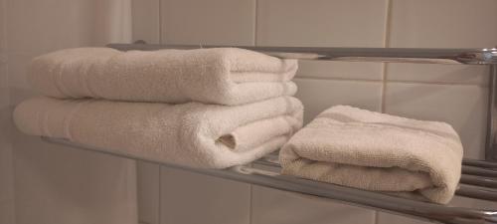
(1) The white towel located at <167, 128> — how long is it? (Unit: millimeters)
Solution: 362
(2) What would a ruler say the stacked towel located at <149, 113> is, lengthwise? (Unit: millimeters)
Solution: 358
